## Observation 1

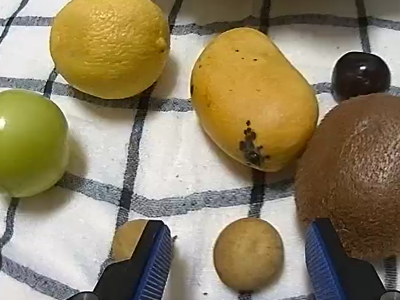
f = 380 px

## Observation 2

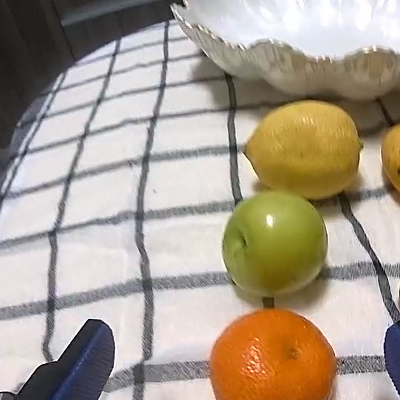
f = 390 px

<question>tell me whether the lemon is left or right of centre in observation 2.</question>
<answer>Right.</answer>
